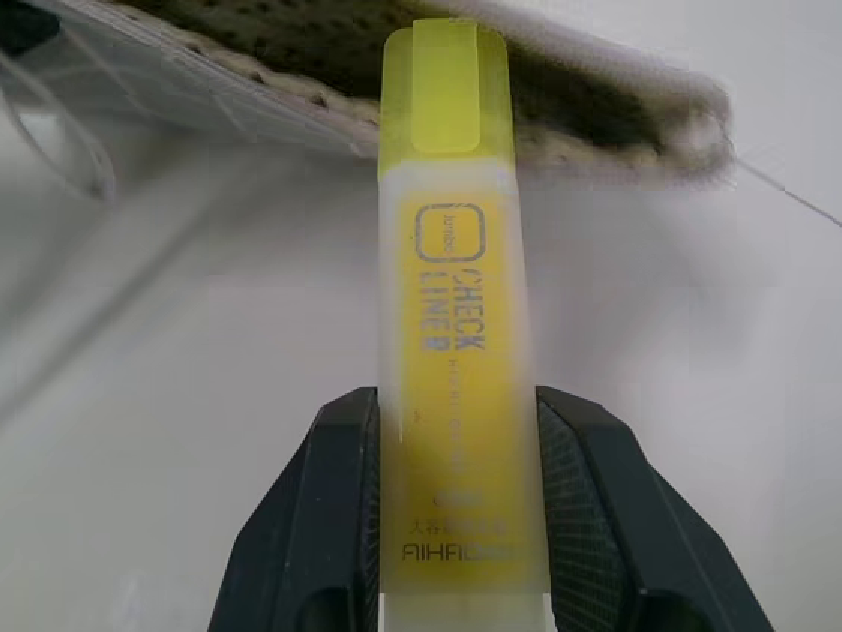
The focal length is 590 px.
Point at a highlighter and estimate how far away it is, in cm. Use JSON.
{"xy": [452, 322], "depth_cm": 9.2}
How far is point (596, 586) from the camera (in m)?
0.065
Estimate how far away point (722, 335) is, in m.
0.188
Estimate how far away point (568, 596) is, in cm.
7.3
